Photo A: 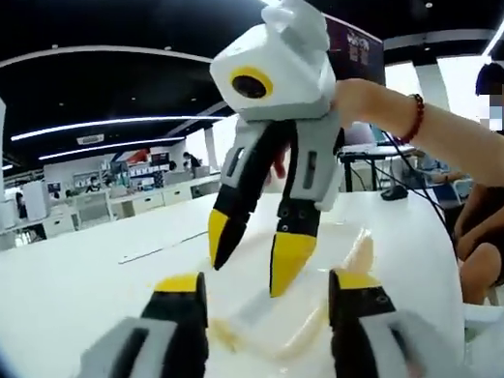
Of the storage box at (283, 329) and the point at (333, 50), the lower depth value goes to the storage box at (283, 329).
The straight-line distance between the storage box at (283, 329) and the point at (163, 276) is 23 centimeters.
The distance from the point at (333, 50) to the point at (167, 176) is 346 centimeters.
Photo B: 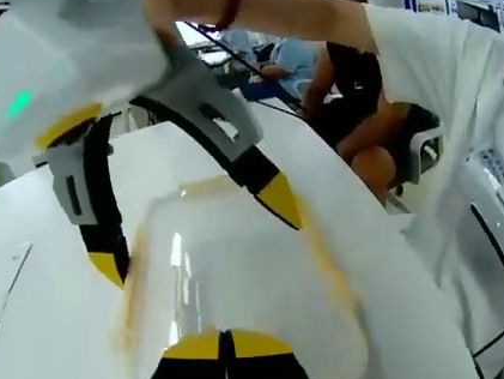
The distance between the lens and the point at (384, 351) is 15 centimeters.
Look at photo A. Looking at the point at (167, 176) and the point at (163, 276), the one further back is the point at (167, 176).
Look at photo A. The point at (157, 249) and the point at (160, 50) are 273 centimeters apart.
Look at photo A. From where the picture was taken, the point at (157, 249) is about 44 centimeters away.
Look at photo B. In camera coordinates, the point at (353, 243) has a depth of 24 centimeters.
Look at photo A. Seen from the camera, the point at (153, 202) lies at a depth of 209 centimeters.
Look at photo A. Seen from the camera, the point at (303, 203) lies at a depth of 12 centimeters.
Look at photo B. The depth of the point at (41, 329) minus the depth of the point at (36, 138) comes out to 13 centimeters.
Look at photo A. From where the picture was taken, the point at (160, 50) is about 205 centimeters away.
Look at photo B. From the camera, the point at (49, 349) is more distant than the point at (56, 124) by 11 centimeters.
